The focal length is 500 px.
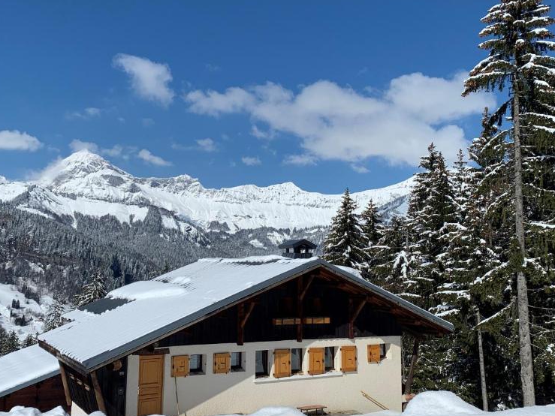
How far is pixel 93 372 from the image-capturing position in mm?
12878

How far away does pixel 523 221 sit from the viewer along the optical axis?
1938cm

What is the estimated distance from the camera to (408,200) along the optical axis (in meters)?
38.6

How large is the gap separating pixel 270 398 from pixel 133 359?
476 cm

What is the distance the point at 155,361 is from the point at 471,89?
15083 mm

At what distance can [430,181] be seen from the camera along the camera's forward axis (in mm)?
33337

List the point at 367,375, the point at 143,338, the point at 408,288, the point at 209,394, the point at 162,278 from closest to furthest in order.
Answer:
the point at 143,338 < the point at 209,394 < the point at 367,375 < the point at 162,278 < the point at 408,288

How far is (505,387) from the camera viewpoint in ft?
106

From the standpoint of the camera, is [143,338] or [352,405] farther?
[352,405]

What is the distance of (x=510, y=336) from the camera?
25.2 metres

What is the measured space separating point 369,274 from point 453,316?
32.3 ft

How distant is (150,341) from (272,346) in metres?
4.96

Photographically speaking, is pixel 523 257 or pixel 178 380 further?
pixel 523 257

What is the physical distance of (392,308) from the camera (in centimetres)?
1835

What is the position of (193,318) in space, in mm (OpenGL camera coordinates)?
(-2338, -3045, -13684)

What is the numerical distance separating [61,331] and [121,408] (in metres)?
6.60

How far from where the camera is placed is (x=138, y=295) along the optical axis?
67.8 feet

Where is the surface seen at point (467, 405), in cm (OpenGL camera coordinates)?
(231, -241, -629)

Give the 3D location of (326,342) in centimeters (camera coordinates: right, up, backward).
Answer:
(168, -470, -1760)

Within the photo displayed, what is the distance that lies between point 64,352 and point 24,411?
6.13 metres

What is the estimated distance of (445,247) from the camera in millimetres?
30943

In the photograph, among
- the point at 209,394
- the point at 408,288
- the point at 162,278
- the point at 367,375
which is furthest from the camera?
the point at 408,288

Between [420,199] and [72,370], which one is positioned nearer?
[72,370]
